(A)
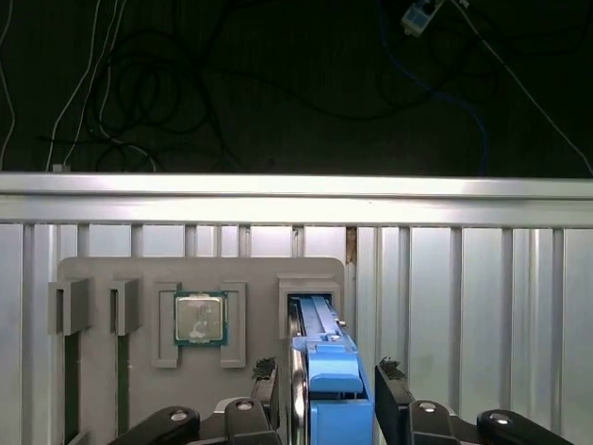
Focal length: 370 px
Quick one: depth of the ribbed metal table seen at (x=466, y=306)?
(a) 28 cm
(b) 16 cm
a

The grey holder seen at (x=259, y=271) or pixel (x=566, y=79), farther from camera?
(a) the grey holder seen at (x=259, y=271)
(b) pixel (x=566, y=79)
b

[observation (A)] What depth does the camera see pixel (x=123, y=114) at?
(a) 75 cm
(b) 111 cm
b

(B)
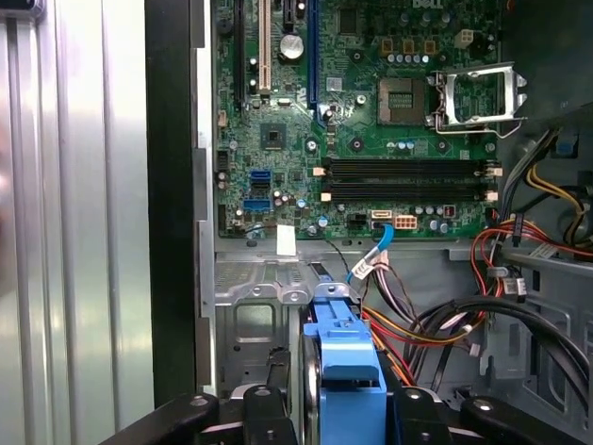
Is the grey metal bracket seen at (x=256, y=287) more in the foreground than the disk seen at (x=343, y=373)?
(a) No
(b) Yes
a

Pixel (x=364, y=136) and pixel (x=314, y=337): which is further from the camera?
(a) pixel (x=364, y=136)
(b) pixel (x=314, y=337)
a

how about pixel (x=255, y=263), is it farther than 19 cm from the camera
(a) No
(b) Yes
b

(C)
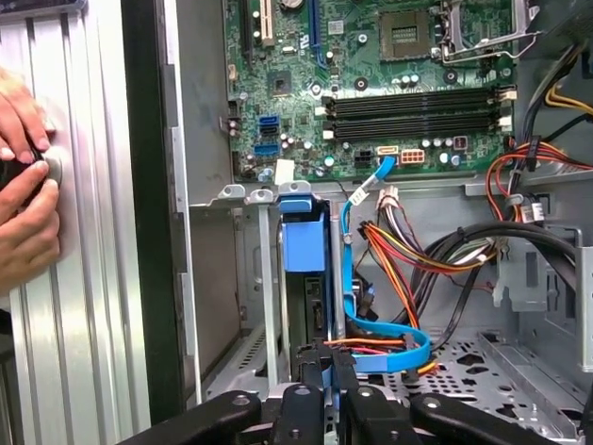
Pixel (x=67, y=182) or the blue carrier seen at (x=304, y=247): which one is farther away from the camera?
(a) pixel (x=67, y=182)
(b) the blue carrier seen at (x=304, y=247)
a

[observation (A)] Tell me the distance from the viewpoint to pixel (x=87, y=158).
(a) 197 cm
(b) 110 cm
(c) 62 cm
b

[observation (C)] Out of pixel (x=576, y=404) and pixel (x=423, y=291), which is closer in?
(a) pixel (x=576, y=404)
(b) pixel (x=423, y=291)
a

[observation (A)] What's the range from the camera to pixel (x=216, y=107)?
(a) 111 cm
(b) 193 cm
a

